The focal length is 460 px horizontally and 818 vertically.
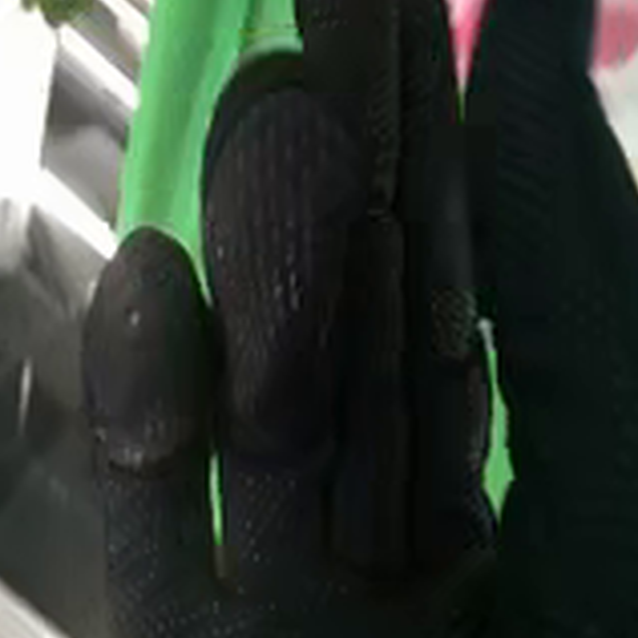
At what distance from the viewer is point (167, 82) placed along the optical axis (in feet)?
4.205

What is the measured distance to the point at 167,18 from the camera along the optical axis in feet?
4.042

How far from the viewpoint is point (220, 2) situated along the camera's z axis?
48.02 inches

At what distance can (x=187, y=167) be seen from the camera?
4.471ft
